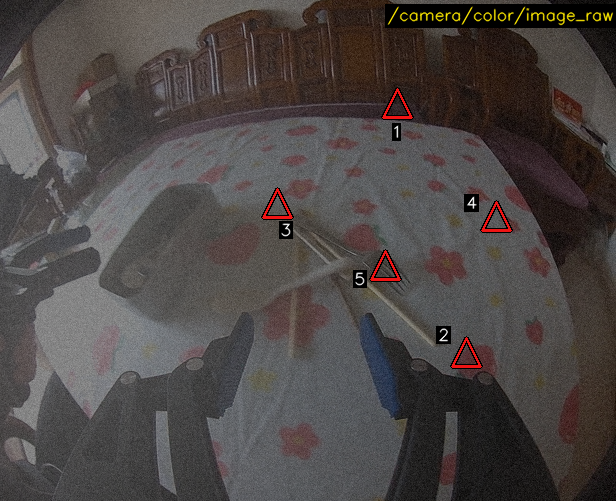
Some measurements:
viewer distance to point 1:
0.948 m.
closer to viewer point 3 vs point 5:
Point 5.
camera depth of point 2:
0.180 m.
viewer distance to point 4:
0.279 m.
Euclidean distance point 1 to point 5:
1.132 m.
